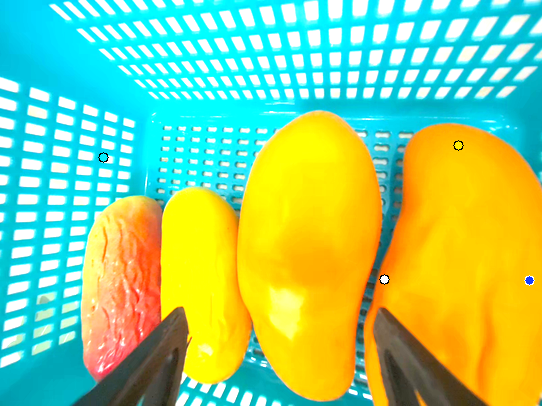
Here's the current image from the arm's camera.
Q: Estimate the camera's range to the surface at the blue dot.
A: 8.2 centimetres
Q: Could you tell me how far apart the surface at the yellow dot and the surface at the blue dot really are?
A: 5.9 centimetres
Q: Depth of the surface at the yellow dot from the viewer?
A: 10.5 centimetres
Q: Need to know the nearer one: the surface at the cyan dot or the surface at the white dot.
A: the surface at the white dot
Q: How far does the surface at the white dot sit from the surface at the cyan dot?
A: 21.1 centimetres
